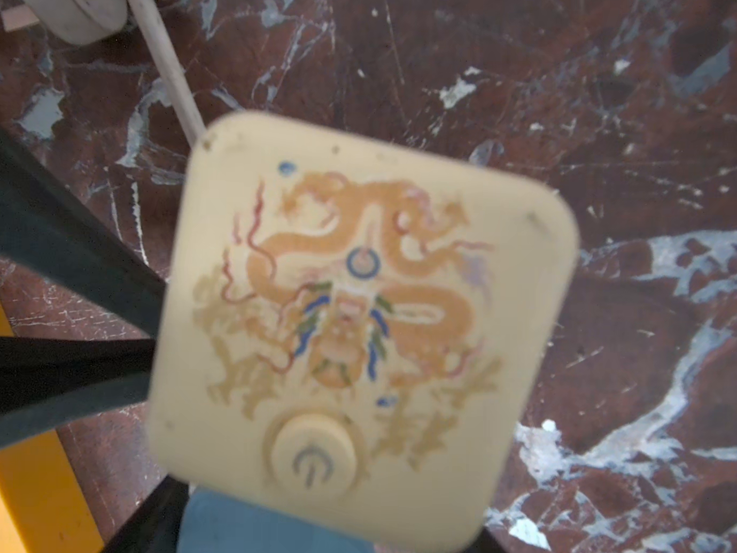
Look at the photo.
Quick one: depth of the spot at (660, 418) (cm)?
approximately 15.5 centimetres

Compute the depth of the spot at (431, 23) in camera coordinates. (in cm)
approximately 13.1 centimetres

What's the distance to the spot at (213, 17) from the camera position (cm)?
approximately 12.4 centimetres

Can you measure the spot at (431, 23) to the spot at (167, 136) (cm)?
approximately 10.2 centimetres

